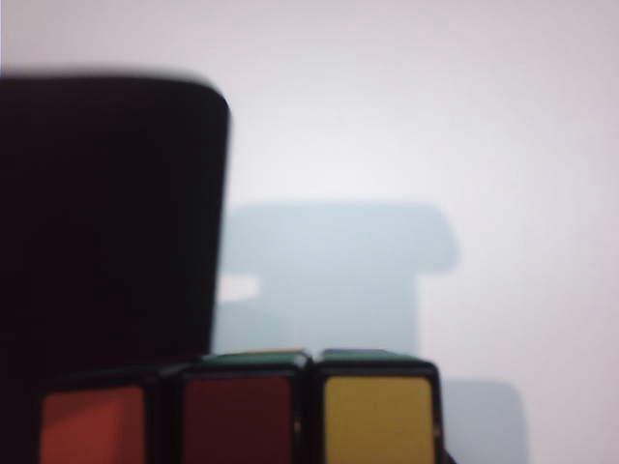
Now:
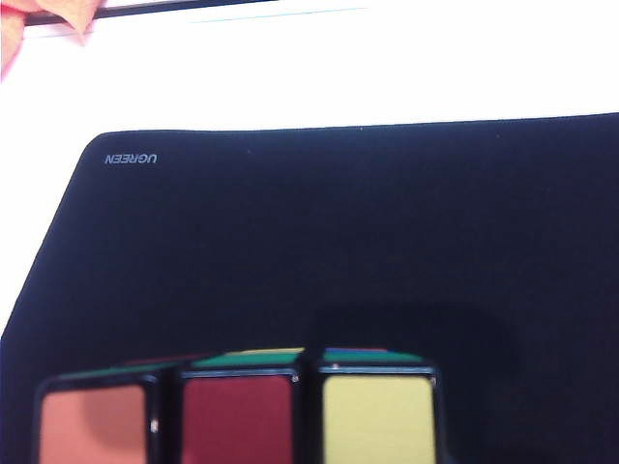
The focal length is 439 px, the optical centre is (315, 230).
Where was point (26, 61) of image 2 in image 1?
out of view
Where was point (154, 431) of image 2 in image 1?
on the gripper
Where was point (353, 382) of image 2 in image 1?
moved
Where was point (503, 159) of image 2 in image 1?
out of view
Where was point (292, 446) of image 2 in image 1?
on the gripper
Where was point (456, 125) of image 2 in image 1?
out of view
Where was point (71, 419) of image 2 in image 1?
moved
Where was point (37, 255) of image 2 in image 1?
out of view
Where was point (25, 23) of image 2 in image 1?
out of view
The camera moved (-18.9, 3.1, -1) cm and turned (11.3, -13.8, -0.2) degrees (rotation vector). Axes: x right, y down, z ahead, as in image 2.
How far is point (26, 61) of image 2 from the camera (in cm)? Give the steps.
In image 1: out of view, so can't triangulate
Depth ≈ 35.1 cm
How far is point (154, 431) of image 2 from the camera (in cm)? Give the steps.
In image 1: it moves with the camera, so can't triangulate
Depth ≈ 6.4 cm
